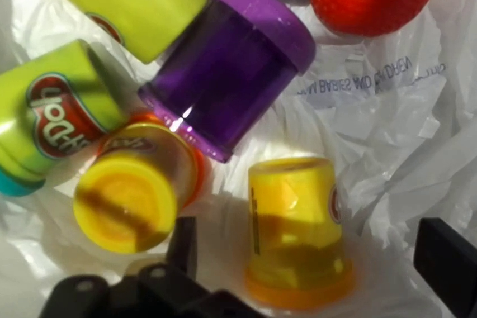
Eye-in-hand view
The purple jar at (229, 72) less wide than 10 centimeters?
yes
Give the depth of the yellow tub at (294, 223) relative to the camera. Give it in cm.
approximately 17.1 centimeters
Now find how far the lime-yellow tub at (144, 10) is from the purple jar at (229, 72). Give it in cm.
approximately 3.4 centimeters
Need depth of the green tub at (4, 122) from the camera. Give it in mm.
approximately 145 millimeters
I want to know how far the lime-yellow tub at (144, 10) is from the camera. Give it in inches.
approximately 5.4 inches
